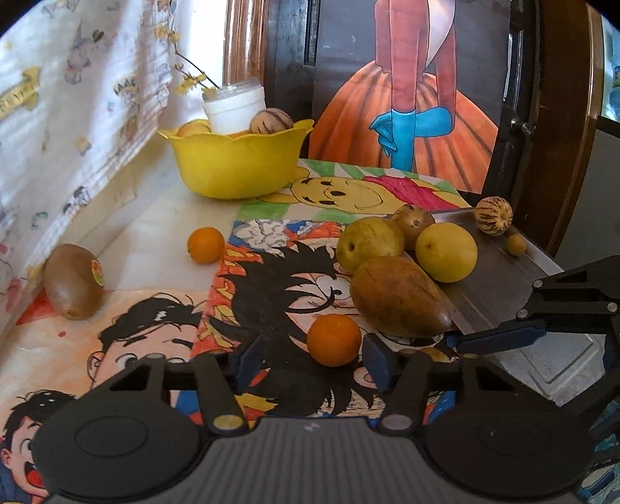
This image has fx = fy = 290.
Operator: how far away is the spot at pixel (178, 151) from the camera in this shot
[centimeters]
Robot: I'd say 31.2 cm.
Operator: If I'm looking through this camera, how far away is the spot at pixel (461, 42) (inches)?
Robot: 21.3 in, roughly.
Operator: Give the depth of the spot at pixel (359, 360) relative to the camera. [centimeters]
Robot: Somewhere near 17.6 cm.
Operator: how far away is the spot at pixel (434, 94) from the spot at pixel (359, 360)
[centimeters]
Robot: approx 78.4 cm
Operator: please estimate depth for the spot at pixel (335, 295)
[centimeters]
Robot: Close to 22.8 cm.
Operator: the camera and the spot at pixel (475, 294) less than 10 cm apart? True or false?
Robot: false
